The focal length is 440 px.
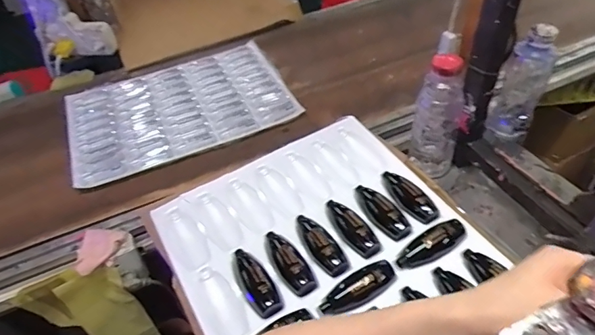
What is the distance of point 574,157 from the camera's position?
4.259 feet

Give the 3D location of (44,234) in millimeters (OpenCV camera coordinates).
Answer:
(-445, 117, 774)

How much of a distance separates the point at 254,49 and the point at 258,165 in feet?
1.654

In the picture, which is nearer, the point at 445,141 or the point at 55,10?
the point at 445,141

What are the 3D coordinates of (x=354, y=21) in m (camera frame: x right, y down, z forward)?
(0.157, -0.403, 1.215)

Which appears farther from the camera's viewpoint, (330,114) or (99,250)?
(330,114)

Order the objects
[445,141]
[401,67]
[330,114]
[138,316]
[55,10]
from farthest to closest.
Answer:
[55,10], [401,67], [330,114], [138,316], [445,141]

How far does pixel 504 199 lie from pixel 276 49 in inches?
27.08

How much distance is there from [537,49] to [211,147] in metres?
0.580

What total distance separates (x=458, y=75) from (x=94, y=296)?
671mm

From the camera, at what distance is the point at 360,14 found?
124.6 centimetres

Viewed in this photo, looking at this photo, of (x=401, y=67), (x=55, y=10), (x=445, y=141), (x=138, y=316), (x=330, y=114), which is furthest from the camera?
(x=55, y=10)

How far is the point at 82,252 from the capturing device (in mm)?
718

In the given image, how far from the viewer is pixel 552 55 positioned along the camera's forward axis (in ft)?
1.908

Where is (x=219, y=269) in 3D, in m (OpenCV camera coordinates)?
(-0.107, 0.139, 0.604)

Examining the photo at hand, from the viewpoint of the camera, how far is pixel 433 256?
0.575m

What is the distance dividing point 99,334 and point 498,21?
0.832m

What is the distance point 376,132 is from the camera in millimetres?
863

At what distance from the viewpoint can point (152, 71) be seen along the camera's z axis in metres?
1.131

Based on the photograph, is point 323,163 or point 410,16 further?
point 410,16

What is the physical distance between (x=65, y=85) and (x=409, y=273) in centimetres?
106.8

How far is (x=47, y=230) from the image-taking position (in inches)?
30.91

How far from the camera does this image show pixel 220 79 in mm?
1048
